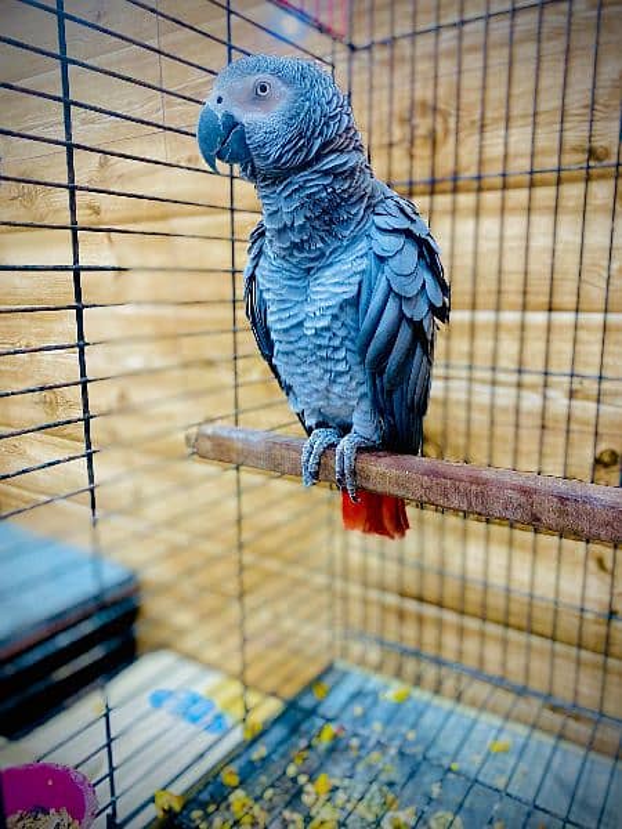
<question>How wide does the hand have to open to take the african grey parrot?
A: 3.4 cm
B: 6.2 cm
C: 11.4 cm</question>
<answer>C</answer>
